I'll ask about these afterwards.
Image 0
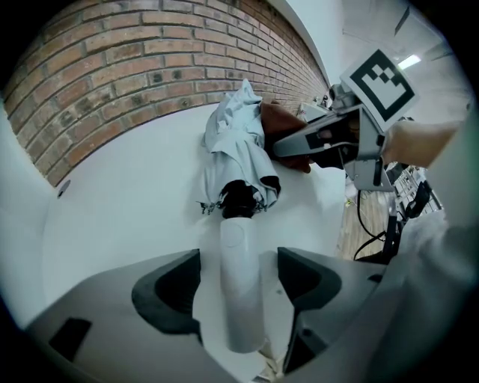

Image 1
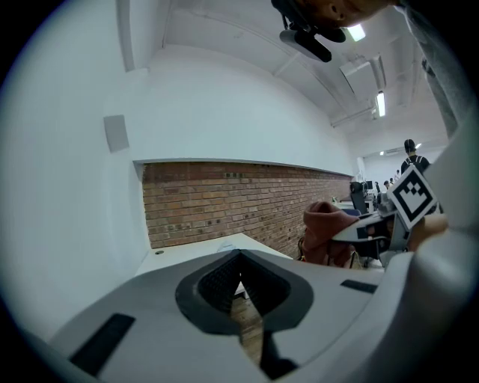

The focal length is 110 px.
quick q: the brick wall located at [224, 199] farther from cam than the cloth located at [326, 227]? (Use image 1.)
Yes.

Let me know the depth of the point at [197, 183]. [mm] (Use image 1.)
967 millimeters.

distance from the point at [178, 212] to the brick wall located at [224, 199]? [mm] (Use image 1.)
424 millimeters.

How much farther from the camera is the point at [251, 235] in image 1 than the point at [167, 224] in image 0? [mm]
1025 millimeters.

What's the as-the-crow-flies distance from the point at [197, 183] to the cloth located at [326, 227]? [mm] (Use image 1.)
963 millimeters.

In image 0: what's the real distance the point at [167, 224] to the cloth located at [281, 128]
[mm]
193 millimeters.

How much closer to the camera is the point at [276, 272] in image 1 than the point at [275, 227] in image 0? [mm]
62 millimeters.

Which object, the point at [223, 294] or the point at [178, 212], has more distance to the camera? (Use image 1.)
The point at [178, 212].

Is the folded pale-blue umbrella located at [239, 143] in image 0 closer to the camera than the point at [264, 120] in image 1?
Yes.

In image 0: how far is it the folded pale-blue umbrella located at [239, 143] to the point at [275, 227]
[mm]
101 millimeters.

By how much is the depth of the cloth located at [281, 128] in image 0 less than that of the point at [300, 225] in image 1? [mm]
1367 millimeters.

